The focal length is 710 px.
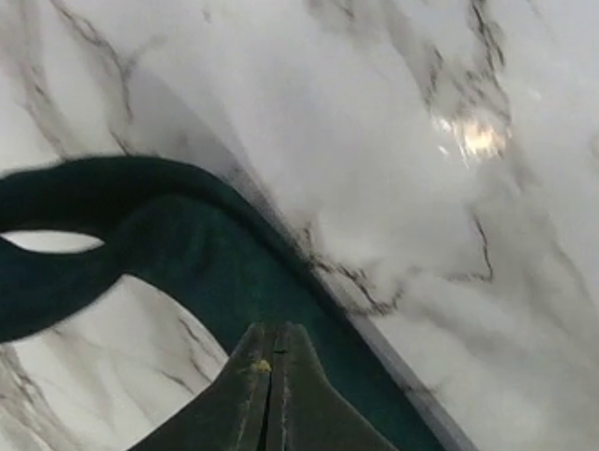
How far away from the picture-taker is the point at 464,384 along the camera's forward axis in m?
0.173

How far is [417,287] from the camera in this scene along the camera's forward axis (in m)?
0.171

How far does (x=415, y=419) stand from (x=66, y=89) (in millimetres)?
136

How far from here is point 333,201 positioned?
0.175 metres

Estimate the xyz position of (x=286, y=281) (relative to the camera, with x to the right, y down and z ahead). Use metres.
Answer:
(-0.003, 0.015, 0.187)

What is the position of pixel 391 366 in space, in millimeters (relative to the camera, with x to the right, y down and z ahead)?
(24, 36, 181)

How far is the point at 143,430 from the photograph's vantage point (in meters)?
0.242

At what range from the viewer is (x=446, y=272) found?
16.6 centimetres

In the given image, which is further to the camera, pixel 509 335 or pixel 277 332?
pixel 509 335

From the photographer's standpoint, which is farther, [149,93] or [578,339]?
[149,93]

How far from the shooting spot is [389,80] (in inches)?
6.22

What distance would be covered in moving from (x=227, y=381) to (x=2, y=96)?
0.157 meters

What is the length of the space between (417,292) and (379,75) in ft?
0.171

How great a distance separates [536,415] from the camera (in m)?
0.165

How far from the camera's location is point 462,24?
14.6cm

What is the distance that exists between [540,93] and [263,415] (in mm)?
89

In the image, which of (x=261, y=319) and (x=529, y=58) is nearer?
(x=529, y=58)

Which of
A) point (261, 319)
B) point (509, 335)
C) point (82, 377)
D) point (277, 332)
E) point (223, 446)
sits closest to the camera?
point (223, 446)

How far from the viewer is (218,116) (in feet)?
0.606

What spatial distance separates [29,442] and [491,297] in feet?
0.677

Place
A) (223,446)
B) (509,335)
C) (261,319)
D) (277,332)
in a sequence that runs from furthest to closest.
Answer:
(261,319) → (509,335) → (277,332) → (223,446)

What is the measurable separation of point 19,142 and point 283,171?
0.323ft

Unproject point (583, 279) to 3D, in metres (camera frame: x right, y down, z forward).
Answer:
(0.060, 0.012, 0.150)
